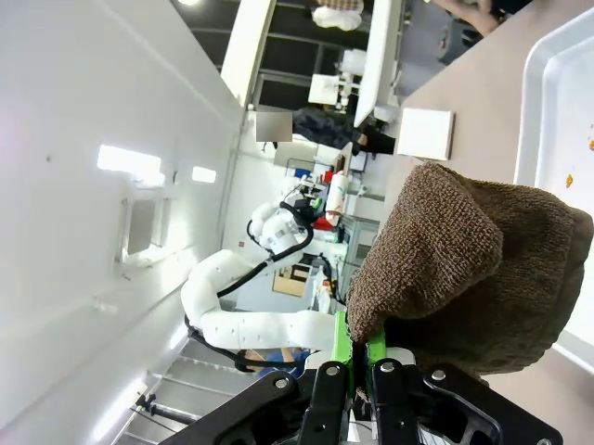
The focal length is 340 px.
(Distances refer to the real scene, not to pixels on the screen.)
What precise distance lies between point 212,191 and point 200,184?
1.895 ft

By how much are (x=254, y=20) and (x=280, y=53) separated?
843mm

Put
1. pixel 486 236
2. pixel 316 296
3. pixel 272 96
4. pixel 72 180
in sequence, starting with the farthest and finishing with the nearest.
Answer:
pixel 272 96 → pixel 316 296 → pixel 72 180 → pixel 486 236

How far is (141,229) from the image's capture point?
3.040 meters

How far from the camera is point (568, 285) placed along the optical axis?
0.111m

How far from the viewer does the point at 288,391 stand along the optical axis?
9.1 cm

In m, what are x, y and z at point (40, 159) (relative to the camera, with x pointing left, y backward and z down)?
(1.419, -1.511, -0.411)

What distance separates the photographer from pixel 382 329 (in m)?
0.116

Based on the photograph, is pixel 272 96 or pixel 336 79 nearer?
pixel 336 79

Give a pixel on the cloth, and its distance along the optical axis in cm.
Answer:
(464, 270), 10.0 cm

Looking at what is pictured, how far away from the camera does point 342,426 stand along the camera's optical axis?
7.6 cm

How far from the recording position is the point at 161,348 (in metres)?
3.919

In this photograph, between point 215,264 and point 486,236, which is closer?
point 486,236

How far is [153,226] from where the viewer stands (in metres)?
3.305

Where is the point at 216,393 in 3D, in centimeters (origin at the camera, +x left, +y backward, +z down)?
(90.2, -370.3, 194.0)

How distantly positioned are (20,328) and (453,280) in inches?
86.83

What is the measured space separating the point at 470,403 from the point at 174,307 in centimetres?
456.8

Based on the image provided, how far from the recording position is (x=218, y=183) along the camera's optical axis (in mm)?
5504
